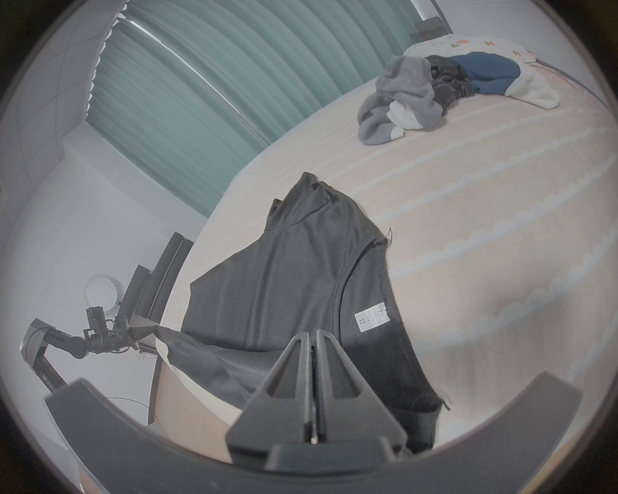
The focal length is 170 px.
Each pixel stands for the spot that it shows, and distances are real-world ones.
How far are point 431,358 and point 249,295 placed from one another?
0.912 feet

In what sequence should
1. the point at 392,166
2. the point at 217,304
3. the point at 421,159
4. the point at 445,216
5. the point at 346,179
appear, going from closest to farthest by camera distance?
1. the point at 445,216
2. the point at 421,159
3. the point at 392,166
4. the point at 346,179
5. the point at 217,304

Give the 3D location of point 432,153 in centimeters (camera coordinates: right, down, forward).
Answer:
(19.0, -14.3, 20.1)

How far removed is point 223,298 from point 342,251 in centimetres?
29.2

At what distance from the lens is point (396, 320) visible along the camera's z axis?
137 mm

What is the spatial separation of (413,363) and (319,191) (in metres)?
0.279

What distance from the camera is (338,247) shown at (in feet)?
0.725

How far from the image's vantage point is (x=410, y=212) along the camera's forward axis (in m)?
0.184

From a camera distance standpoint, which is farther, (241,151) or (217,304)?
(241,151)

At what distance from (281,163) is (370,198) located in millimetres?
519

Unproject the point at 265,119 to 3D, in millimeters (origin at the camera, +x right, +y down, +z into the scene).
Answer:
(-384, -1133, 1244)

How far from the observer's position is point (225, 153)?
1.547 meters

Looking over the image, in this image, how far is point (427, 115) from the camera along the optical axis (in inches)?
7.90

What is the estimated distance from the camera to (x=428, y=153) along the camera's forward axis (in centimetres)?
20.7

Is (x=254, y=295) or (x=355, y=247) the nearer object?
(x=355, y=247)

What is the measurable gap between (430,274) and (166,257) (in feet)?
8.469

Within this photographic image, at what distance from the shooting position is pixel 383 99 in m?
0.290

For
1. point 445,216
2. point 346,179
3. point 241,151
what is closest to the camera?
point 445,216

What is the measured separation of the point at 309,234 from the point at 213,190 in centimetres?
226.9

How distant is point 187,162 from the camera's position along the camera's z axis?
1.634 meters

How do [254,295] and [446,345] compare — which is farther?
[254,295]

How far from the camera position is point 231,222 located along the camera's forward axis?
626 millimetres

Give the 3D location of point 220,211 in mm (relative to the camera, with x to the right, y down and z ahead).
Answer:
(-529, -214, 925)
